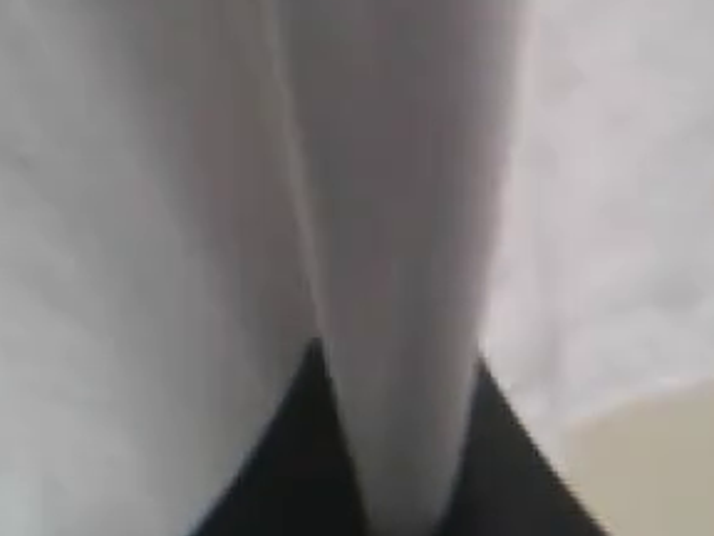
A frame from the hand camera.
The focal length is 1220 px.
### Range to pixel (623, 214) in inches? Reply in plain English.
From the look of it, pixel (623, 214) is 8.4 inches from the camera.

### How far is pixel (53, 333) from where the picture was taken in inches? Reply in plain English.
The camera sees pixel (53, 333) at a depth of 7.7 inches.

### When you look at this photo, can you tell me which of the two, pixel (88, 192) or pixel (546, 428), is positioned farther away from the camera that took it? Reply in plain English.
Given pixel (88, 192) and pixel (546, 428), the farther one from the lens is pixel (546, 428).

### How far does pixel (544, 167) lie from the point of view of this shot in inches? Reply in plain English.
From the lens, pixel (544, 167) is about 8.0 inches away.

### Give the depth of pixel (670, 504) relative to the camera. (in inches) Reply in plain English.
The estimated depth of pixel (670, 504) from the camera is 9.7 inches.

